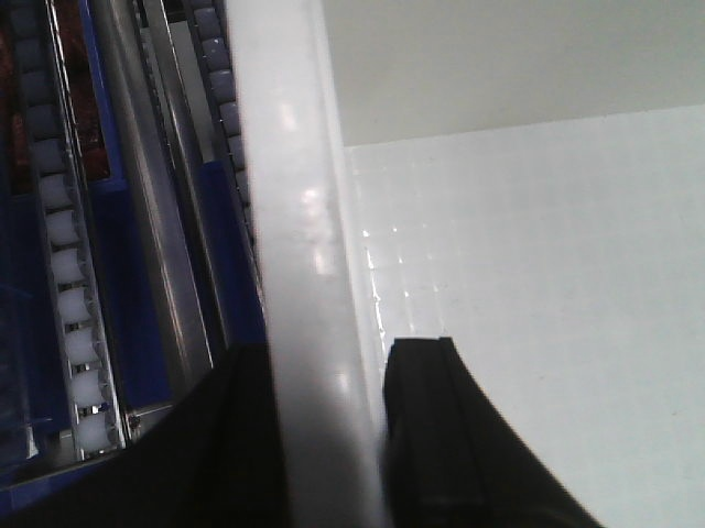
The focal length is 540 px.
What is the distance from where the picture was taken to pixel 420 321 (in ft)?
1.025

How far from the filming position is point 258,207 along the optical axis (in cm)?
8.4

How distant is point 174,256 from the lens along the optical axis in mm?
430

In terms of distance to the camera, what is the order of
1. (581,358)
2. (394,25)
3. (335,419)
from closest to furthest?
(335,419)
(394,25)
(581,358)

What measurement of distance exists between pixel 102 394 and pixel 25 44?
1.154 feet

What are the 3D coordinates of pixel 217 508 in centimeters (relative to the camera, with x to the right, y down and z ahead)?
(-1.5, 3.4, 6.9)

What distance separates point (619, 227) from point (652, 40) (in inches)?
4.17

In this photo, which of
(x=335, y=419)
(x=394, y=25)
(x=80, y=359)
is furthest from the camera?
(x=80, y=359)

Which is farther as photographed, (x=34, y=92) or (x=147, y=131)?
(x=34, y=92)

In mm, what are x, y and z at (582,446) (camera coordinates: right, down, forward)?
(132, 112, 301)

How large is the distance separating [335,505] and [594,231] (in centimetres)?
27.8

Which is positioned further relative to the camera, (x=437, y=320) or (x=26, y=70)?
(x=26, y=70)

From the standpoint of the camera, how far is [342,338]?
0.265ft

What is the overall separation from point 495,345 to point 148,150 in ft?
1.007

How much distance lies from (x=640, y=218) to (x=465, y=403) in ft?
0.937

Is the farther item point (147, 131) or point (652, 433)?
point (147, 131)

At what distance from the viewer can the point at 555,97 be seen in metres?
0.297

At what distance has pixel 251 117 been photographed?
3.42 inches

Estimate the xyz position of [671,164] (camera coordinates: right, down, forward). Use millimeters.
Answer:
(203, -46, 338)

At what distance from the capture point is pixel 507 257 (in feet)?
1.009

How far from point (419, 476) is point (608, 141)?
1.022ft

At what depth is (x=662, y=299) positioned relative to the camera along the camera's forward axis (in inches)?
12.60

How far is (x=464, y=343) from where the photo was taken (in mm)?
314
